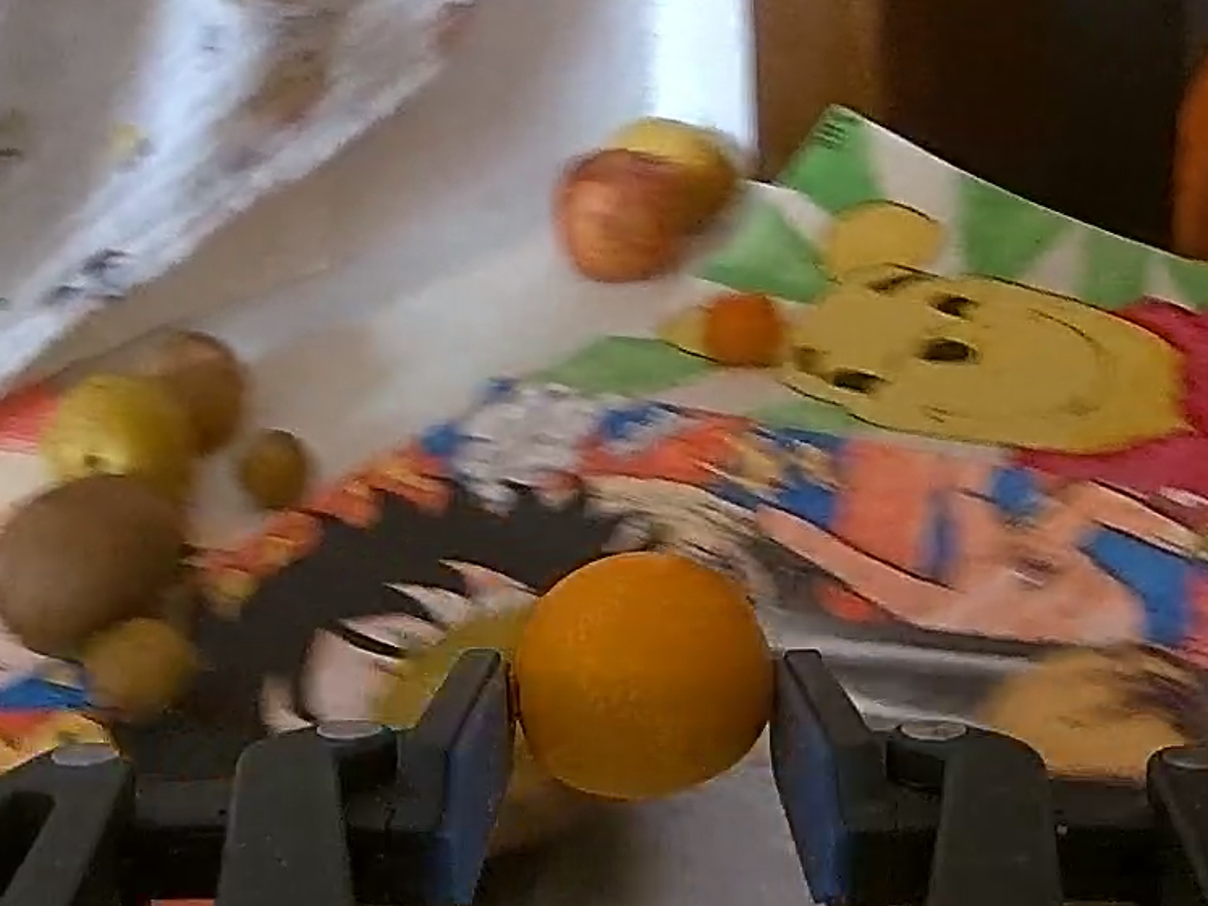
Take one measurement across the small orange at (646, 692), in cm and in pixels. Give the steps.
Actual span ≈ 2.9 cm
Endpoints: (625, 553), (663, 798)
Apparent span = √((663 - 625)² + (798 - 553)²) = 248 px
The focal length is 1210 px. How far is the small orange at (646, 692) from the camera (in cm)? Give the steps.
Depth = focal length × actual span / apparent span = 1210 × 2.9 / 248 = 14.1 cm
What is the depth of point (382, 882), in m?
0.091
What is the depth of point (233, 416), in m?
0.442
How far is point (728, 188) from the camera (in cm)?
61.6
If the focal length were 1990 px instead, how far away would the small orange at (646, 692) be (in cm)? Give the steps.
Depth = focal length × actual span / apparent span = 1990 × 2.9 / 248 = 23.3 cm
